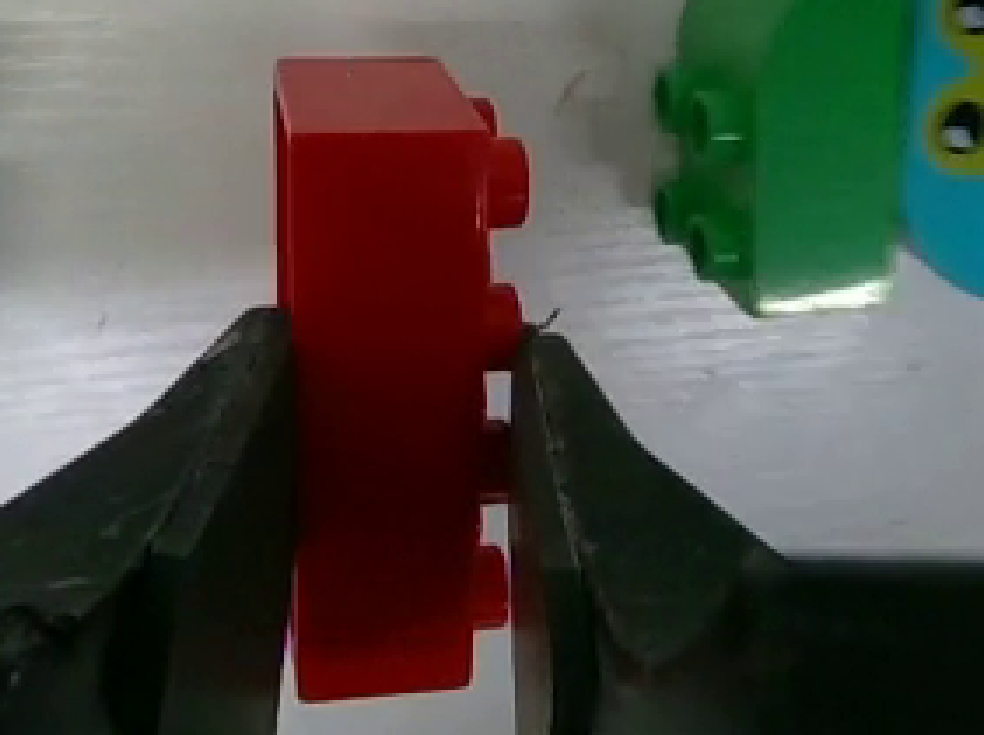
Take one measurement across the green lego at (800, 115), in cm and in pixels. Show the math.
Real size ≈ 3.3 cm
Opposite edges: (658, 105), (906, 124)
Apparent size = sqrt((906 - 658)^2 + (124 - 105)^2) = 249 px
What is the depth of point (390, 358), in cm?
13.8
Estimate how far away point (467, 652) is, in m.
0.148
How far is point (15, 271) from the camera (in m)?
0.190
